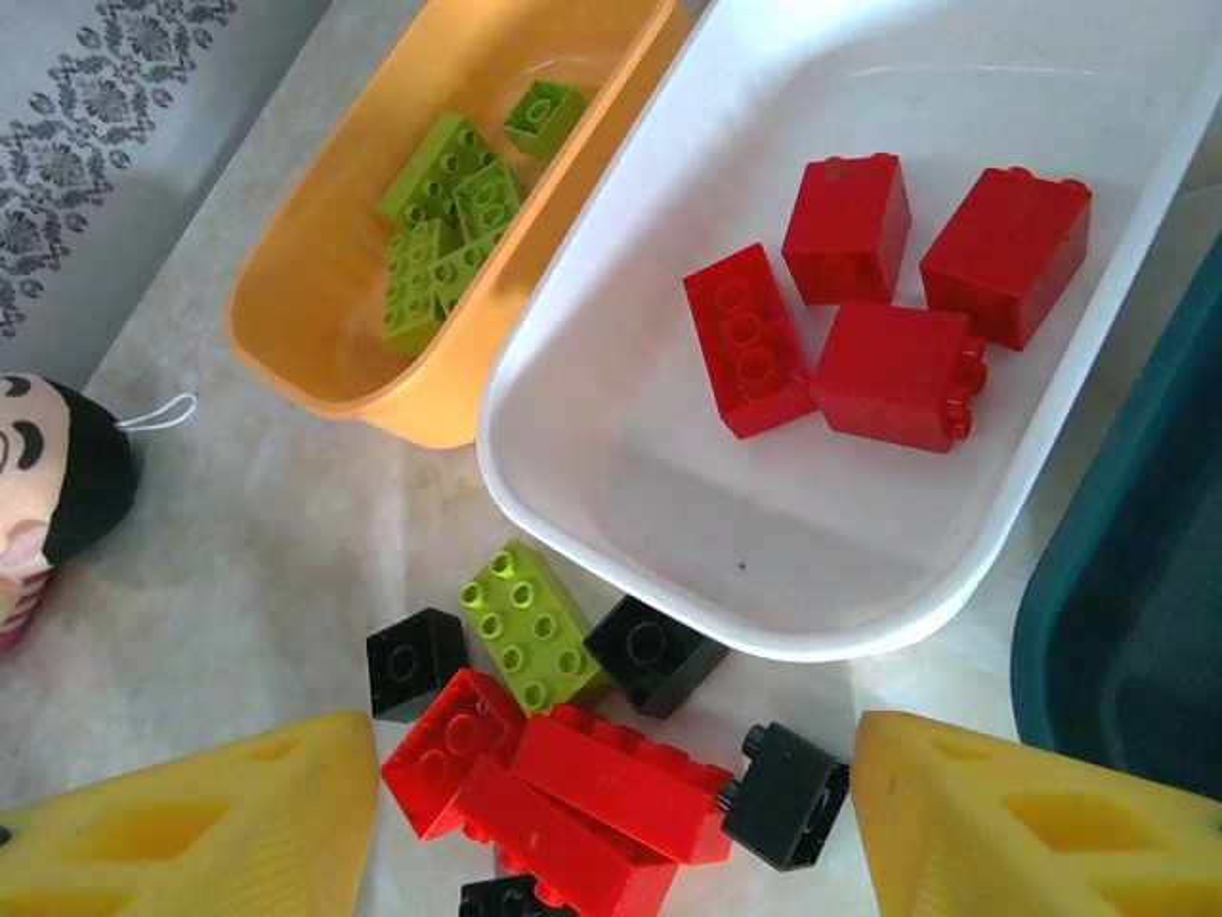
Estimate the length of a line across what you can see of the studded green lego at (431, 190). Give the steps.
Actual size ≈ 6.2 cm
Opposite edges: (405, 226), (475, 130)
Size in the image = √((475 − 405)² + (226 − 130)²) = 119 px
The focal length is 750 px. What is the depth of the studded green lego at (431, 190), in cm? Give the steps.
Depth = focal length × actual size ÷ size in the image = 750 × 6.2 ÷ 119 = 39.1 cm
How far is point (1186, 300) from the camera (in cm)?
15.7
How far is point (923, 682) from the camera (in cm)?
21.4
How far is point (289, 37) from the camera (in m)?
0.644
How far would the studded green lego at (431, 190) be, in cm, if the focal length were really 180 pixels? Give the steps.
Depth = focal length × actual size ÷ size in the image = 180 × 6.2 ÷ 119 = 9.4 cm
